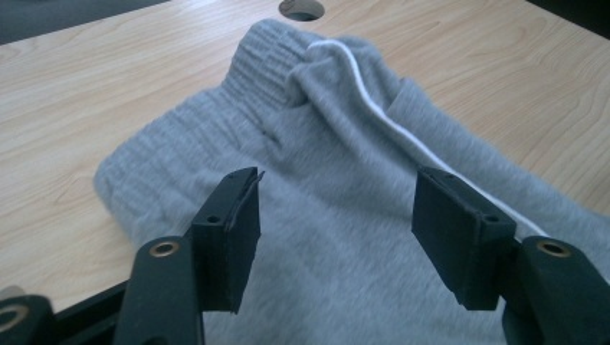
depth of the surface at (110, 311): 6.5 centimeters
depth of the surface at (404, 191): 18.1 centimeters
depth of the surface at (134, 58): 26.9 centimeters
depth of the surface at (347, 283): 16.6 centimeters
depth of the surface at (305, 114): 20.3 centimeters
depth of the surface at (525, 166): 22.9 centimeters
